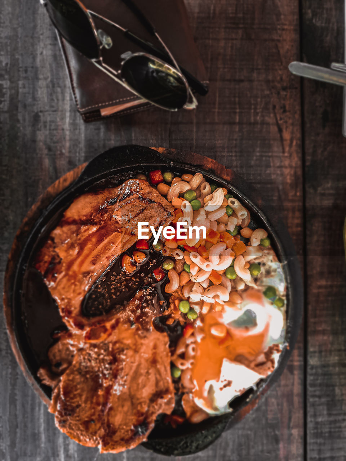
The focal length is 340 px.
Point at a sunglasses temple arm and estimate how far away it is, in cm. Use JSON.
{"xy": [156, 52], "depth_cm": 27.5}
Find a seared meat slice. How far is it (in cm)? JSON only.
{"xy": [96, 241], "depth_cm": 23.3}
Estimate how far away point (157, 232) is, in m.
0.206
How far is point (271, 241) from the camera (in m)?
0.247
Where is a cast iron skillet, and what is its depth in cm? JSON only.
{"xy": [48, 316], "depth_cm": 27.8}
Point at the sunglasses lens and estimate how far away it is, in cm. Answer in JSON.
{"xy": [155, 81], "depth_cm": 26.3}
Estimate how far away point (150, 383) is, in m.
0.257
